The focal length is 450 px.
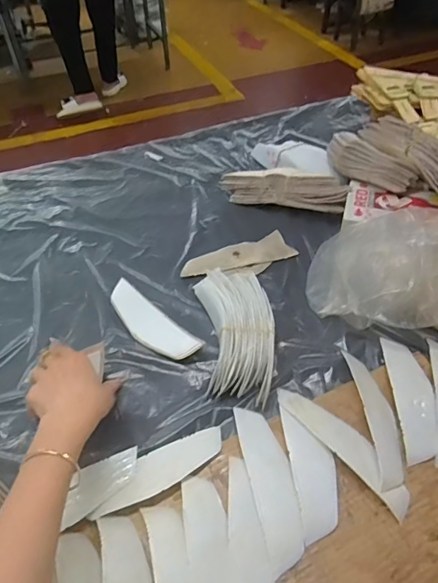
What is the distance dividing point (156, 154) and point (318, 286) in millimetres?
464

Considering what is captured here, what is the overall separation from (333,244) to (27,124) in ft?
7.579

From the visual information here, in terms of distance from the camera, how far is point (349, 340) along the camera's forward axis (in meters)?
0.575

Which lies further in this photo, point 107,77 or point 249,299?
point 107,77

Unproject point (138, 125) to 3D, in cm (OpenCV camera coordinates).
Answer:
(-46.8, -96.6, 258.0)

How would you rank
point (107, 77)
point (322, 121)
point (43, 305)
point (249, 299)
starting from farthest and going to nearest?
point (107, 77) > point (322, 121) > point (43, 305) > point (249, 299)

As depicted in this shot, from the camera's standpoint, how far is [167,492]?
0.448 m

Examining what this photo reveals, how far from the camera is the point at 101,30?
243.4cm

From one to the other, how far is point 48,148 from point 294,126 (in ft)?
5.917

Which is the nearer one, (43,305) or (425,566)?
(425,566)

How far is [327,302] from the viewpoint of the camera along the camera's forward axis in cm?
59.5

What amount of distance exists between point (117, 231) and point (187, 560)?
495 millimetres

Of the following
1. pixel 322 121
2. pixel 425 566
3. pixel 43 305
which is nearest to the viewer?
pixel 425 566

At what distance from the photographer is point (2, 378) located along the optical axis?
1.790 feet

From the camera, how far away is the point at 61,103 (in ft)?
8.007

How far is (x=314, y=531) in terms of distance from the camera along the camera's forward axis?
41.8 cm

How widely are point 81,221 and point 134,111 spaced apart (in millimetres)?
2042

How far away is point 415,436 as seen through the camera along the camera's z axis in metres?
0.474

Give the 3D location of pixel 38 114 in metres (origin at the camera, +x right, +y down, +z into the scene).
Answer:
(-1.001, -0.986, 2.461)

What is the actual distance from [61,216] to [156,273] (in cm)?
23.0

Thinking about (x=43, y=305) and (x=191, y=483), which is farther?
(x=43, y=305)

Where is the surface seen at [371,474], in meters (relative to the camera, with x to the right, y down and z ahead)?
(0.150, 0.180, 0.440)

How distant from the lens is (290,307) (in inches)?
24.14
